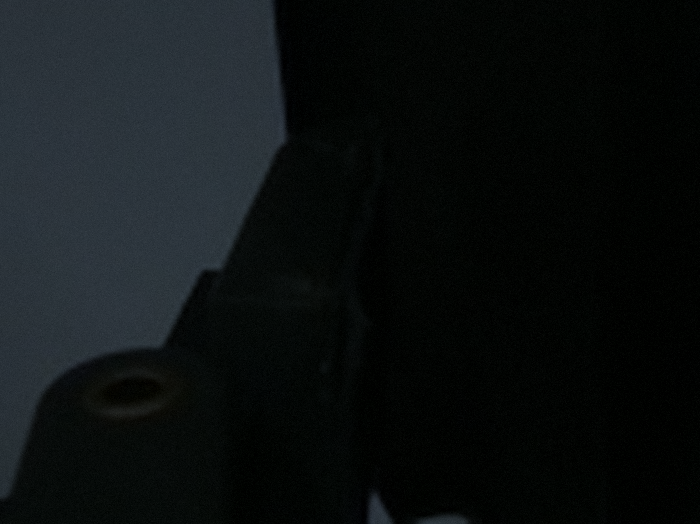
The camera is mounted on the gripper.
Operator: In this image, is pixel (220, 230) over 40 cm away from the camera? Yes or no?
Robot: no
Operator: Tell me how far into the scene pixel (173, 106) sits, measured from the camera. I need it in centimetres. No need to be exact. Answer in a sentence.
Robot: Pixel (173, 106) appears at a camera distance of 25 cm.
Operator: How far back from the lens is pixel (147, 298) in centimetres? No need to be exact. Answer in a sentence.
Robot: Along the camera's viewing axis, pixel (147, 298) is 22 cm out.
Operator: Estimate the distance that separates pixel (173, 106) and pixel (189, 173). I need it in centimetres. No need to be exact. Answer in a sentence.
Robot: Measured point to point, pixel (173, 106) and pixel (189, 173) are 2 cm apart.
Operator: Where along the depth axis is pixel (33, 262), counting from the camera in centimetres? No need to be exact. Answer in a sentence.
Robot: From the lens, pixel (33, 262) is about 22 cm away.
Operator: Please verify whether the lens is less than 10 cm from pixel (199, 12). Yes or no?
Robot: no
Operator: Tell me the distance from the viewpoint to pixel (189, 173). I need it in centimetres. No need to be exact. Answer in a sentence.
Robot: From the viewpoint of this photo, pixel (189, 173) is 24 cm away.
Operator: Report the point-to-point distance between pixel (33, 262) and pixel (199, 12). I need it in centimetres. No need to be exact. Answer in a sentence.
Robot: Taking depth into account, pixel (33, 262) and pixel (199, 12) are 7 cm apart.
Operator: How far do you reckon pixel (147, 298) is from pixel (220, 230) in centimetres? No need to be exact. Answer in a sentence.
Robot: As the crow flies, pixel (147, 298) to pixel (220, 230) is 2 cm.
